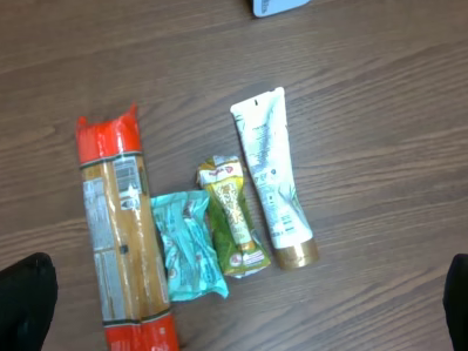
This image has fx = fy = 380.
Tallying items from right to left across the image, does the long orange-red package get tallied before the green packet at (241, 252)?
no
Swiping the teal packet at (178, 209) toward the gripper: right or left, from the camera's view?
right
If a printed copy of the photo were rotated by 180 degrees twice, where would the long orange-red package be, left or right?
left
